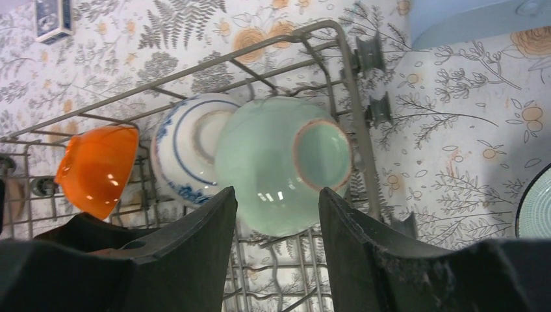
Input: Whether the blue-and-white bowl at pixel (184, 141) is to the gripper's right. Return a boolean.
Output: False
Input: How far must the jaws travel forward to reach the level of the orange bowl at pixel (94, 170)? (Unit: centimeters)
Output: Roughly 9.8 cm ahead of the tips.
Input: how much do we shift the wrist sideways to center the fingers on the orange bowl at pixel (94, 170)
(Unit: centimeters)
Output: Looks like 19.4 cm to the left.
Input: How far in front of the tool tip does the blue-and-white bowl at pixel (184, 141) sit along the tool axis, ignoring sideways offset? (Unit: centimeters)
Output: That'd be 7.5 cm.
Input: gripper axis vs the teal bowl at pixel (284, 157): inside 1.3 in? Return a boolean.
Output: True
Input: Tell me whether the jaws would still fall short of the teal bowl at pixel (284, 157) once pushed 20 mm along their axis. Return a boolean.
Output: True
